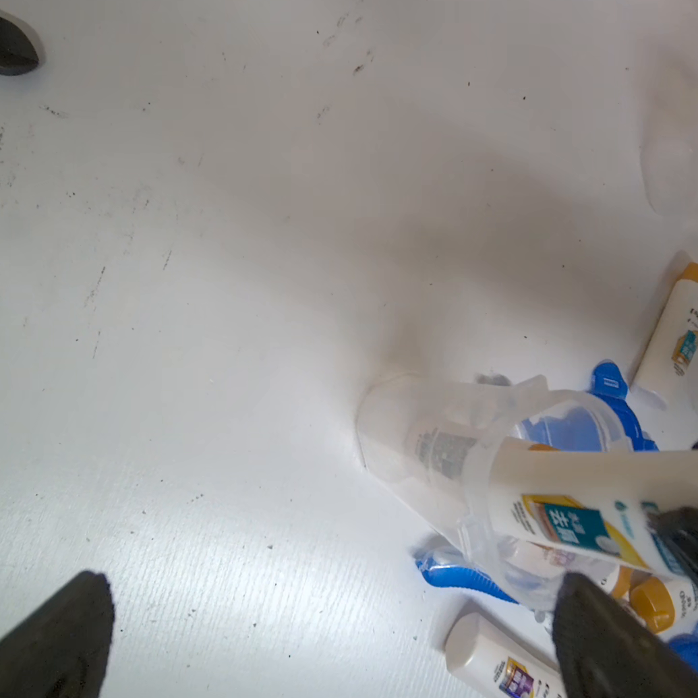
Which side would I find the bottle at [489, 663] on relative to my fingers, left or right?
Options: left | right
right
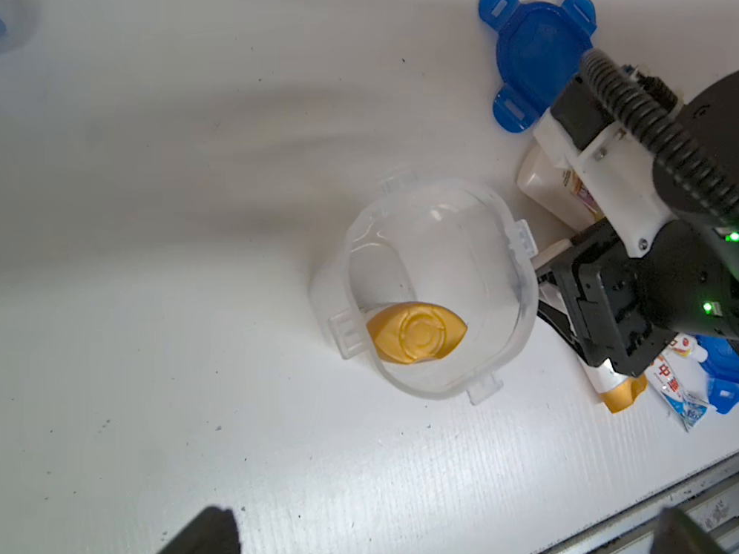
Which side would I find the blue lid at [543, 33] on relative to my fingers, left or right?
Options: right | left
right
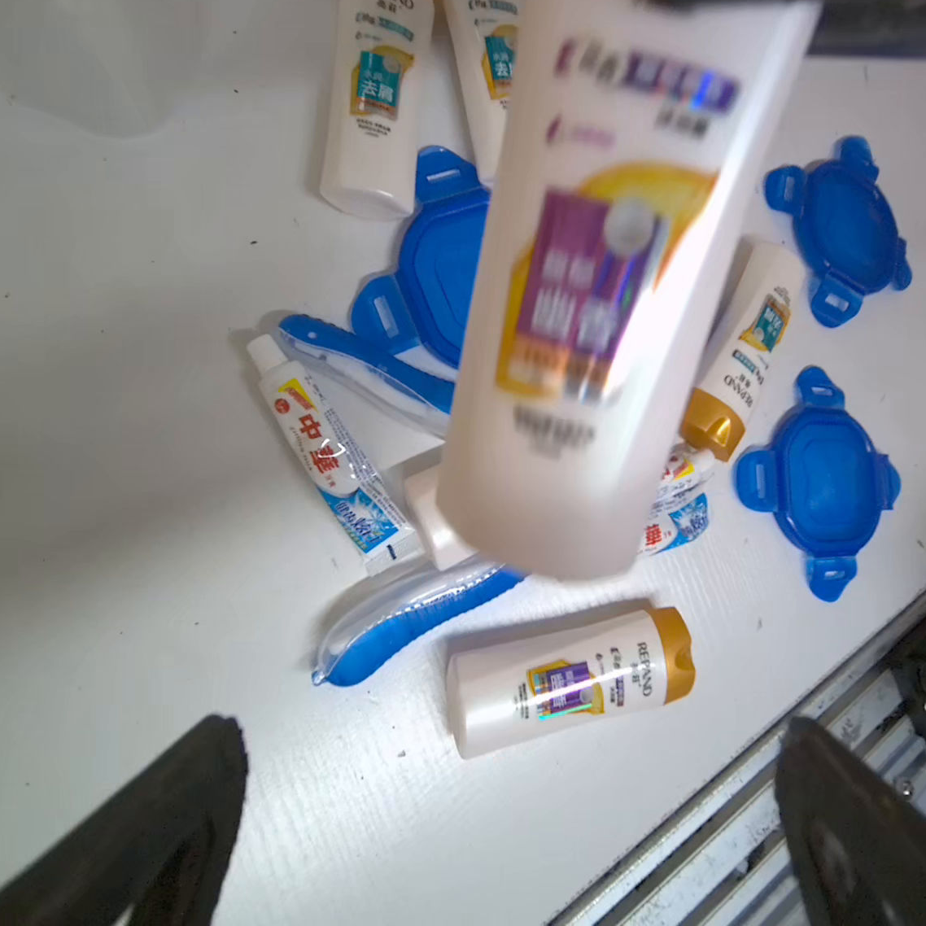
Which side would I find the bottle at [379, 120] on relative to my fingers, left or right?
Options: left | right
left
